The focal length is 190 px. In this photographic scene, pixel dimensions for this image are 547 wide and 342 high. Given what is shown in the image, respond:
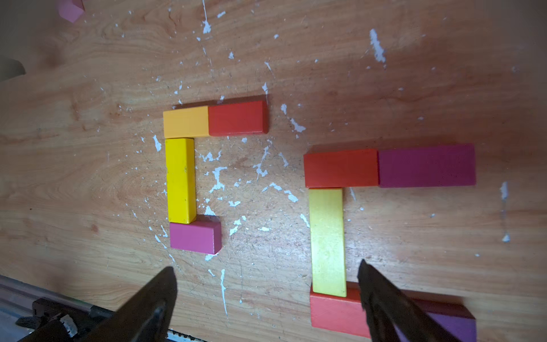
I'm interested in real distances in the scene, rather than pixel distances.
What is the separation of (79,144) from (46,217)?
15.0 centimetres

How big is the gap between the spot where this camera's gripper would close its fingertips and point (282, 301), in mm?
133

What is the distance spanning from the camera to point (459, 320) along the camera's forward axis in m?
0.143

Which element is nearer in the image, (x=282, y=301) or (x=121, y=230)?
(x=282, y=301)

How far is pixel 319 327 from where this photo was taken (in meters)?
0.175

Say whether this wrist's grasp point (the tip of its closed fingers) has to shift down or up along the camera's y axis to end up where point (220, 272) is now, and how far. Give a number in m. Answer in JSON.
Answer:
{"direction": "down", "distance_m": 0.063}

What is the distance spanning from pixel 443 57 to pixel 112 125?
374mm

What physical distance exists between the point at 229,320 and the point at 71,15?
44.0 centimetres

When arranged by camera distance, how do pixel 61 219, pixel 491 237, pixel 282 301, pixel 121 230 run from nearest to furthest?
pixel 491 237 < pixel 282 301 < pixel 121 230 < pixel 61 219

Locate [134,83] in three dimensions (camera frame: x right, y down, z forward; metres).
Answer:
(-0.175, -0.102, 0.251)

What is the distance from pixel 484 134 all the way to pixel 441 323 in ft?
0.449

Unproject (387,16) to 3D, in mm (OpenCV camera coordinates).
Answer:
(100, -117, 159)

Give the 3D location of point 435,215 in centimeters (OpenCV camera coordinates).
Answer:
(13.6, 3.7, 15.5)

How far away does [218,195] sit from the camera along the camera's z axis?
220mm

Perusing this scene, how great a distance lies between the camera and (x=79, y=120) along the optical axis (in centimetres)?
28.9

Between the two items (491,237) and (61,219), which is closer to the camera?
(491,237)

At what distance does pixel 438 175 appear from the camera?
14.1cm

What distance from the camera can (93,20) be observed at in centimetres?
26.9

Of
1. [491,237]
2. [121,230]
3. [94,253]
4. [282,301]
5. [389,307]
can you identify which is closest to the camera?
[389,307]

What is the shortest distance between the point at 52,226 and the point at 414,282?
515 millimetres

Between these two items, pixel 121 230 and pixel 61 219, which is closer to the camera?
pixel 121 230

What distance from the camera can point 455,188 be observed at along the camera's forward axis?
150mm

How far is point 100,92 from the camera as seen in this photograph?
272 mm

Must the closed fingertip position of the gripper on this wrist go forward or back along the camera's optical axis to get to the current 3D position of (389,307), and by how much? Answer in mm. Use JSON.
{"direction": "back", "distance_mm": 22}

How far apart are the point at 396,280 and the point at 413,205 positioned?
6.4 cm

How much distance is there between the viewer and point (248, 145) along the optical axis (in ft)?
0.671

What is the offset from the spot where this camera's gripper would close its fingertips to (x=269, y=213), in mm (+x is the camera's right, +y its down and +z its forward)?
(0, -6, 106)
